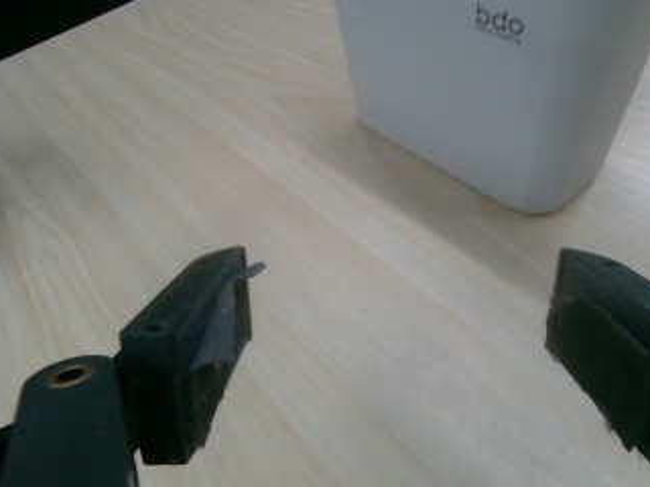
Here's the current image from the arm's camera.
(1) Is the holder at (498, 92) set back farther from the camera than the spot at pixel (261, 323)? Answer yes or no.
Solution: no
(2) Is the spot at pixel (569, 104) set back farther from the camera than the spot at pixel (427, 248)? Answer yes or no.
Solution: no
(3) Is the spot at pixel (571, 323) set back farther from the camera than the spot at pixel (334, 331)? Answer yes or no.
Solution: no
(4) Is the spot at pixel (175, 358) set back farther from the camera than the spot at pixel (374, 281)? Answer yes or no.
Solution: no
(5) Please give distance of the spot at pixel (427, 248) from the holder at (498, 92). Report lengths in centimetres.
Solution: 8.0 cm
